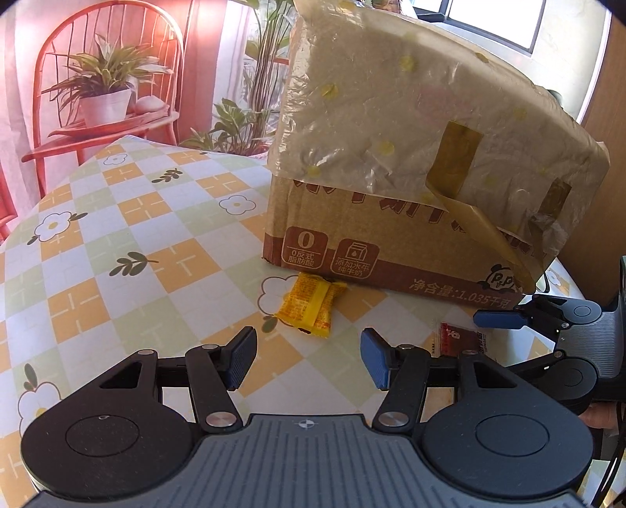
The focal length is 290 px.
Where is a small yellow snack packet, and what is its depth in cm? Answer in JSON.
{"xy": [305, 309], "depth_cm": 23.0}
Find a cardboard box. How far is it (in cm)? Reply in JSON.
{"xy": [353, 237], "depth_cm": 23.6}
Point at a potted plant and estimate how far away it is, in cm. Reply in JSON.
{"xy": [105, 80], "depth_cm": 47.1}
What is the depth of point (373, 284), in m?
0.271
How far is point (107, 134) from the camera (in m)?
0.570
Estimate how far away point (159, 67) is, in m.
0.551
